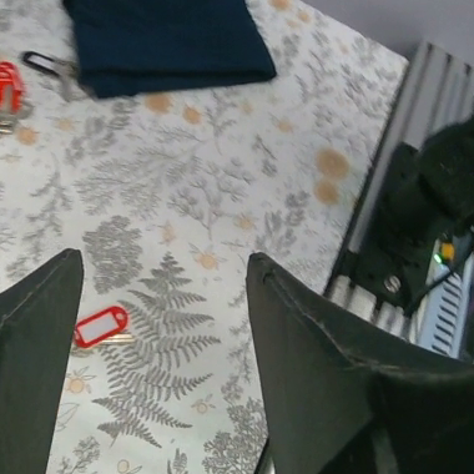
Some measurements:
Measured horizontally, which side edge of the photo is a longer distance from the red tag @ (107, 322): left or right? Right
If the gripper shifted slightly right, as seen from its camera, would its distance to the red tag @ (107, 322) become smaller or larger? Larger
